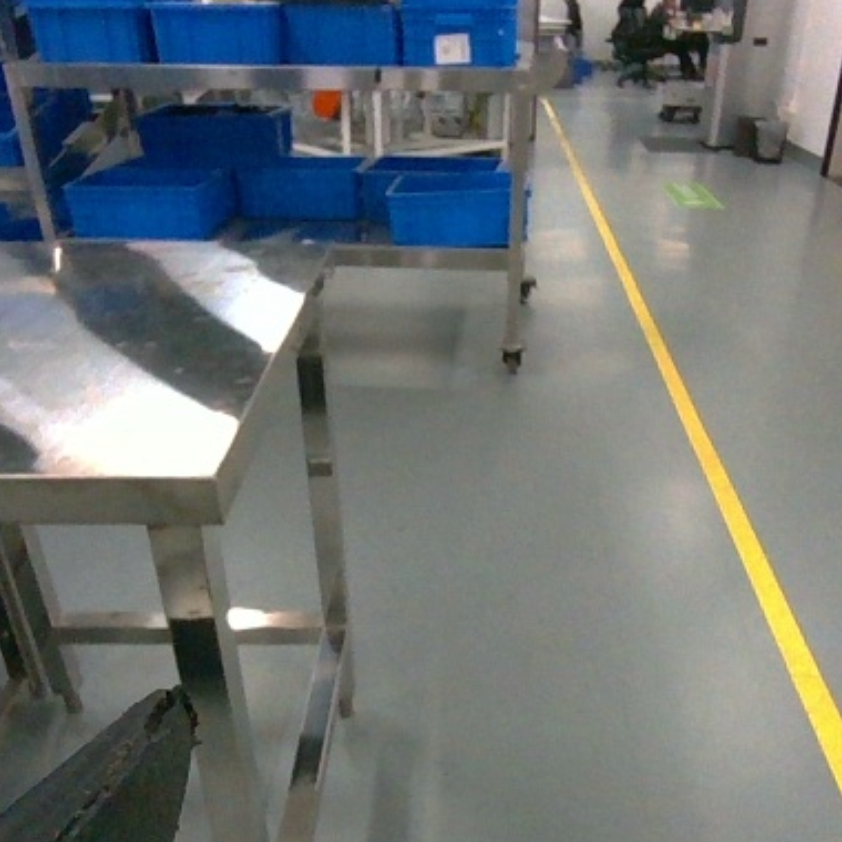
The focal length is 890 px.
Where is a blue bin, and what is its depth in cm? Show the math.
Location: (366, 23)
Edges: (285, 33), (398, 37)
Span in the image = sqrt((398 - 285)^2 + (37 - 33)^2) = 113 px
Physical span: about 32.5 cm
Depth = focal length * physical span / span in the image = 890 * 32.5 / 113 = 256.0 cm
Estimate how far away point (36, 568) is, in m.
1.360
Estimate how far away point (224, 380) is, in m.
0.735
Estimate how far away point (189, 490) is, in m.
0.588
